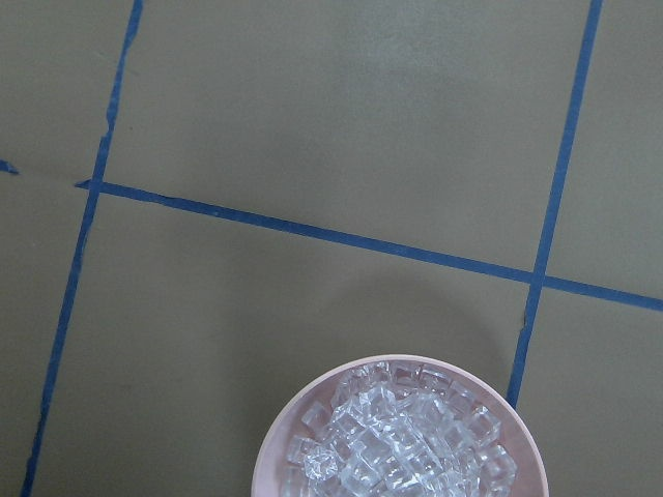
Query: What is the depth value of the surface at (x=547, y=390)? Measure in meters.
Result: 0.421
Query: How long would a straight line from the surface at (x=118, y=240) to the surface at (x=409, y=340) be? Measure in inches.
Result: 10.9
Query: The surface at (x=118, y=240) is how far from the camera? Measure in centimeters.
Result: 43.6
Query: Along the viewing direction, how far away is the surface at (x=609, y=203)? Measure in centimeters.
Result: 42.1
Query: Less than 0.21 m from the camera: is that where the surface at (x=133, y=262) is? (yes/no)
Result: No
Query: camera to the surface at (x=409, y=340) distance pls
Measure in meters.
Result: 0.425
